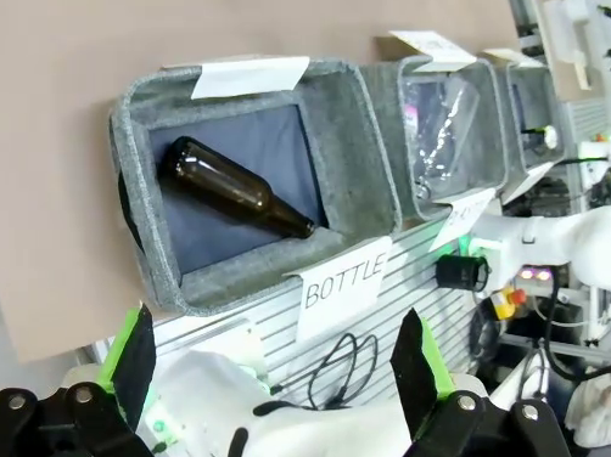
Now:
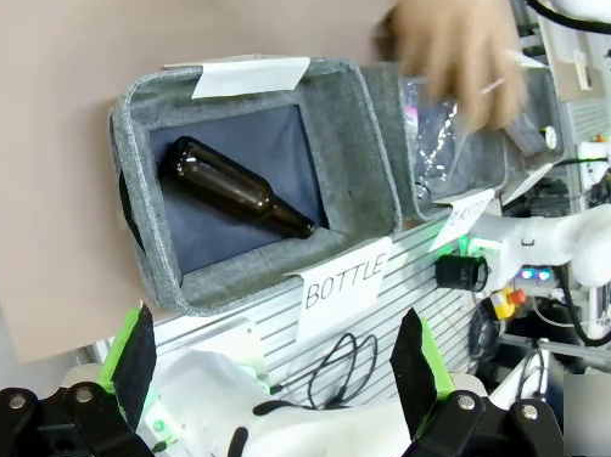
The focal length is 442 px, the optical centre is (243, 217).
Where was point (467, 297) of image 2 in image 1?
[468, 297]
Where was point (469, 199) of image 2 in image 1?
[469, 199]
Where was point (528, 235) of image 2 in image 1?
[529, 234]
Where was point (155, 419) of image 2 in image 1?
[155, 420]
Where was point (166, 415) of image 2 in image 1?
[166, 415]
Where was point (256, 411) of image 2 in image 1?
[256, 412]
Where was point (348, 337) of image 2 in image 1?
[349, 337]
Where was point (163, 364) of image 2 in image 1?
[163, 364]
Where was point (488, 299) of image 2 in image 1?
[489, 299]
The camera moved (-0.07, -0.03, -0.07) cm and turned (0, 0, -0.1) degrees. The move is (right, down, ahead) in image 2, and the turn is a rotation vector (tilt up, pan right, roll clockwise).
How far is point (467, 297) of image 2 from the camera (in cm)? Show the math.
In image 1: (468, 297)
Lens distortion: too large to triangulate
Depth by eye ≈ 102.4 cm
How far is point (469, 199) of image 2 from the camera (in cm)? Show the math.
In image 1: (469, 199)
Lens distortion: too large to triangulate
Depth by eye ≈ 61.0 cm
